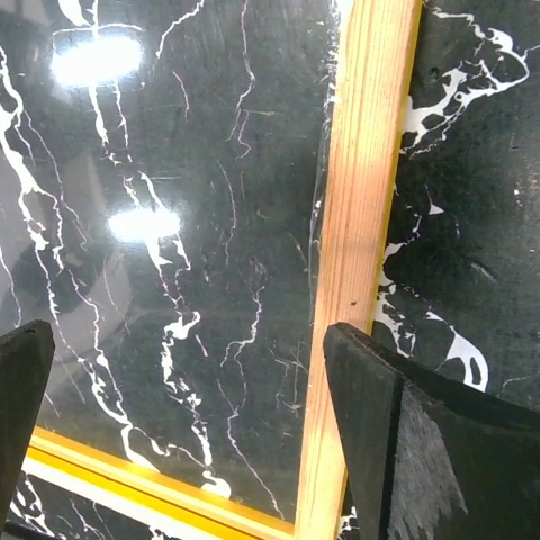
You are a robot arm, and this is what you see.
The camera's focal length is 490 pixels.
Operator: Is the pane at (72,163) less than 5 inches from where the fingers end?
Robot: yes
